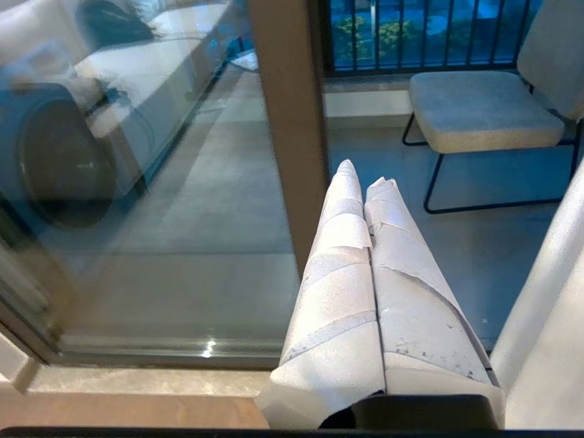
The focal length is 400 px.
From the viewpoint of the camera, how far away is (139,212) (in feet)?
2.77

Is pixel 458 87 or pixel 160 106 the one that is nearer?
pixel 160 106

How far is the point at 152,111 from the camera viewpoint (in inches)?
26.07

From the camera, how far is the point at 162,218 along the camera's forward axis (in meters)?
0.84

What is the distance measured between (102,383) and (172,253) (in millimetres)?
688

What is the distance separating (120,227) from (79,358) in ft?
2.40

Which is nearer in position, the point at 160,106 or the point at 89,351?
the point at 160,106

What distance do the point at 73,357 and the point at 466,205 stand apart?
146.7 centimetres

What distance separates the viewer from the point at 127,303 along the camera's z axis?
3.675 feet

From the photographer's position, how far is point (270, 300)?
38.82 inches

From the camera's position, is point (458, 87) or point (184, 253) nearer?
point (184, 253)

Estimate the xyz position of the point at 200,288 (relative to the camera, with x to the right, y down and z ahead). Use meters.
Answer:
(-0.225, 0.176, 1.008)

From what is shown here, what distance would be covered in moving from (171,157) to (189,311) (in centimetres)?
53.3

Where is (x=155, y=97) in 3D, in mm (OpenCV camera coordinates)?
(-211, -189, 639)

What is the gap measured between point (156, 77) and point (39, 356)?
1.20m

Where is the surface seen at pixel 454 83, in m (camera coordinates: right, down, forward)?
(0.601, -0.502, 1.405)

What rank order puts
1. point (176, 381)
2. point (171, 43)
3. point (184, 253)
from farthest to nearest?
1. point (176, 381)
2. point (184, 253)
3. point (171, 43)

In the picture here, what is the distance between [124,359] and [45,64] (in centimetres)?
99.3

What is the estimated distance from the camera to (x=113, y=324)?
1.22 metres

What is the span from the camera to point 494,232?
1.31 metres

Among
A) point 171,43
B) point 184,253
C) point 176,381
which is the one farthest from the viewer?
point 176,381

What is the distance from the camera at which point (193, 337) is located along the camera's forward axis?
1205mm

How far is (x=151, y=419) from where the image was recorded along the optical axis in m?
1.19
